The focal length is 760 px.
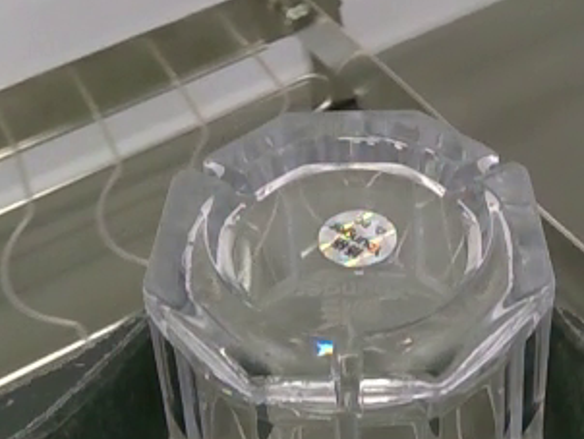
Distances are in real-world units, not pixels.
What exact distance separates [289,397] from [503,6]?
38.8cm

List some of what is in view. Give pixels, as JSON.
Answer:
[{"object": "upside-down clear glass", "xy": [341, 430]}]

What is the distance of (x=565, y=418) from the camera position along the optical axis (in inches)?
4.83

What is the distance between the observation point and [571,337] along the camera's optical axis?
122 millimetres

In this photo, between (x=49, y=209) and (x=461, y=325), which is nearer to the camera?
(x=461, y=325)

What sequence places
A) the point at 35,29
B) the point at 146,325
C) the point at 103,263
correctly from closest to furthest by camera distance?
1. the point at 146,325
2. the point at 103,263
3. the point at 35,29

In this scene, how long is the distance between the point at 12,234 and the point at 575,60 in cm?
29.1

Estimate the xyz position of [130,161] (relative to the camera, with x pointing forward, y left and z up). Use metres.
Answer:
(0.358, 0.073, 0.027)

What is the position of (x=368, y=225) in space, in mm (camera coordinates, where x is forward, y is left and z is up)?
(130, -13, -1)

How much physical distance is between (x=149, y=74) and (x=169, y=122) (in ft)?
0.08

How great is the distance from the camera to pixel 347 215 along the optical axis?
0.13 metres

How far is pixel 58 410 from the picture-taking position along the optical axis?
0.319ft

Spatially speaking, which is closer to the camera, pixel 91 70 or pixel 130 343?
pixel 130 343

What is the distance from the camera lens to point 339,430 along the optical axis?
4.29 inches

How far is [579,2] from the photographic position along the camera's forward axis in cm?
43.1

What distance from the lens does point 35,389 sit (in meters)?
0.11

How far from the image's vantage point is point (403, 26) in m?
0.51

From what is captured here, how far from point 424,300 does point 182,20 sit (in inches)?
10.39
